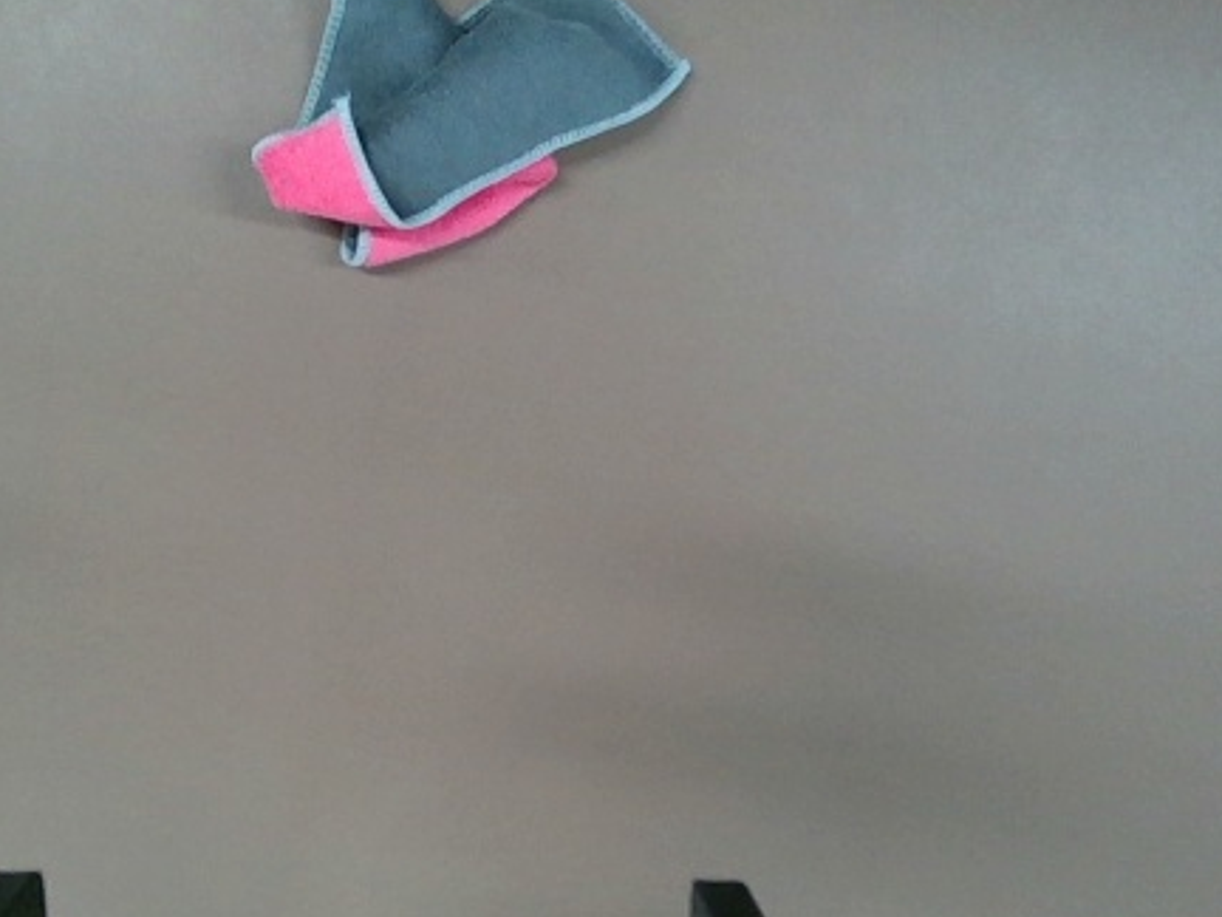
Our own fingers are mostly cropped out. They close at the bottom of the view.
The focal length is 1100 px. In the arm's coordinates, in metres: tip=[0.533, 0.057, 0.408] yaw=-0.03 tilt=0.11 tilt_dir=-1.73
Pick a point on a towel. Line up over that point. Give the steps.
Towel: pixel (434, 117)
Spot straight below the gripper: (432, 440)
Error right in the image ≈ 0.003 m
Error up in the image ≈ 0.151 m
Image right, in the arm's axes = (cos(yaw), sin(yaw)) = (cos(-0.03), sin(-0.03)) = (1.000, -0.030)
Image up, in the arm's axes = (-sin(yaw), cos(yaw)) = (0.030, 1.000)
Move = error right × image right + error up × image up = 0.003 × (1.000, -0.030) + 0.151 × (0.030, 1.000) = (0.008, 0.151) m
Goal = tip + move = (0.533, 0.057) + (0.008, 0.151) = (0.541, 0.208) m
Distance to move = √(0.008² + 0.151²) = 0.151 m
Lined up before moving (within 0.02 m)? 0.151 ≥ 0.02, so no
